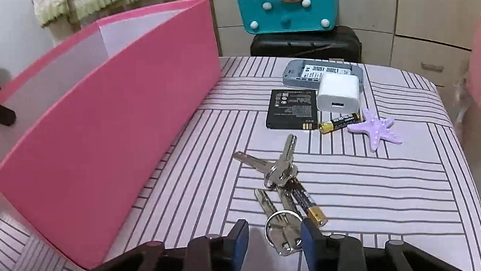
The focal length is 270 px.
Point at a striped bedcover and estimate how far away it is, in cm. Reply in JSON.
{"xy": [412, 191], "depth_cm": 19.4}
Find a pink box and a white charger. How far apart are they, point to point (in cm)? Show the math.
Pink box: at (101, 106), depth ~ 15.2 cm
White charger: at (338, 95), depth ~ 25.5 cm
Difference in the image plane ~ 18.2 cm
Depth difference = 25.5 - 15.2 = 10.3 cm
Straight-line distance = sqrt(difference in the image plane**2 + depth difference**2) = sqrt(18.2**2 + 10.3**2) = 20.9 cm
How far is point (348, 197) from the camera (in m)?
0.194
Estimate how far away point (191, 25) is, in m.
0.241
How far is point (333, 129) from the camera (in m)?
0.249
